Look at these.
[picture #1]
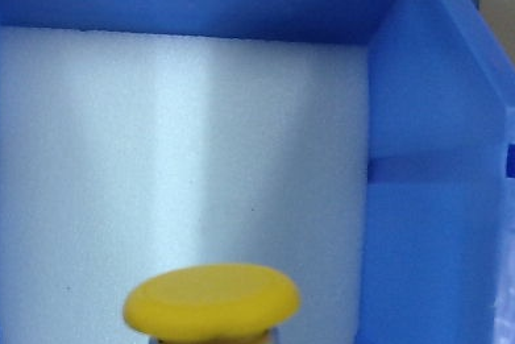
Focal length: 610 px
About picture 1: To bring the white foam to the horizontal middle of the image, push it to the right.
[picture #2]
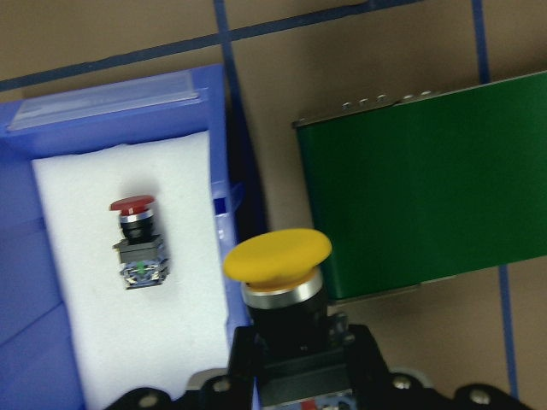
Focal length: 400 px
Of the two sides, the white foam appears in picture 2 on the left.
